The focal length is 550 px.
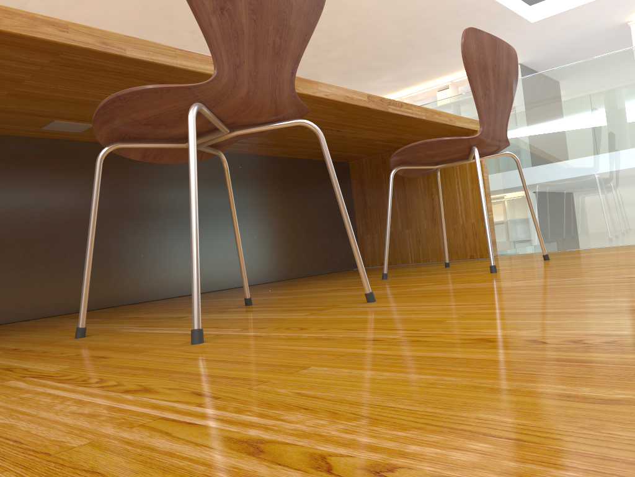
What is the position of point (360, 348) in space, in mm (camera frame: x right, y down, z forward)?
(46, 117, 590)

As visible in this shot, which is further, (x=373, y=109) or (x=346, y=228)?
(x=373, y=109)

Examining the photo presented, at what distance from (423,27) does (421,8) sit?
1.65ft

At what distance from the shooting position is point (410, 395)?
1.26 ft

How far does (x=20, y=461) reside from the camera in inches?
13.2

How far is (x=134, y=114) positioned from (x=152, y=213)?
1.11 metres

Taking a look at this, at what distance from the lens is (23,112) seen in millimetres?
1448

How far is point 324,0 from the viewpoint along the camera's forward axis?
3.54 feet

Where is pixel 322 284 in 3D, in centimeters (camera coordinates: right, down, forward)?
(2, 15, 184)

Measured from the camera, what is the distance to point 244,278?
4.23ft

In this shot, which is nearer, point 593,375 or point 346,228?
point 593,375

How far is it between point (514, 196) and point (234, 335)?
1.94 meters

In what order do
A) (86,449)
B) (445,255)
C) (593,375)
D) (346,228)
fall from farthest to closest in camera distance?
1. (445,255)
2. (346,228)
3. (593,375)
4. (86,449)

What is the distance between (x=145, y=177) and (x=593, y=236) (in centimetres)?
179

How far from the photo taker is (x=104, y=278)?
6.00 ft

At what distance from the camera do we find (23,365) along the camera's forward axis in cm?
73

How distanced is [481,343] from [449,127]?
6.05ft

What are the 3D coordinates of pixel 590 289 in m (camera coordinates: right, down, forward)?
(0.44, 0.08, 0.89)

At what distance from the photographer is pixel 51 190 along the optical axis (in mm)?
1729

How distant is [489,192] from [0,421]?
2.25 m

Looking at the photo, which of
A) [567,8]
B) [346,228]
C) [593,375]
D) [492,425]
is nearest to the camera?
[492,425]

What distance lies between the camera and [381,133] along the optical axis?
2.23m

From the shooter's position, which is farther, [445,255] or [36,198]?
[445,255]
